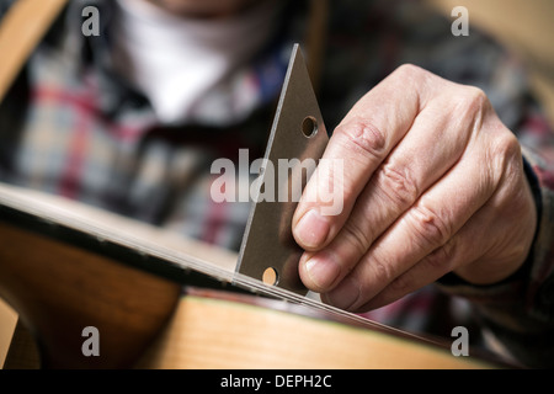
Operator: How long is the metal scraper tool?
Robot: 11.5 centimetres or so.
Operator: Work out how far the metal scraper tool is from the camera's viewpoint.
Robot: It's 37.5 centimetres away.
